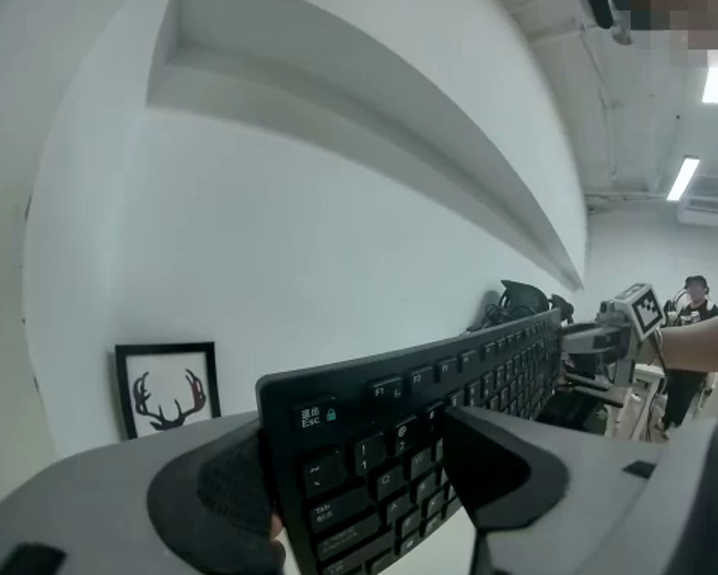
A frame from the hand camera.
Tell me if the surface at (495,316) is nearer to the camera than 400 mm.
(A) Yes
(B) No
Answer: B
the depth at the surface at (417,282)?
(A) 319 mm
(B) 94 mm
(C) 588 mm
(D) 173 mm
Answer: C
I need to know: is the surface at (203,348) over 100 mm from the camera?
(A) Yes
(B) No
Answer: A
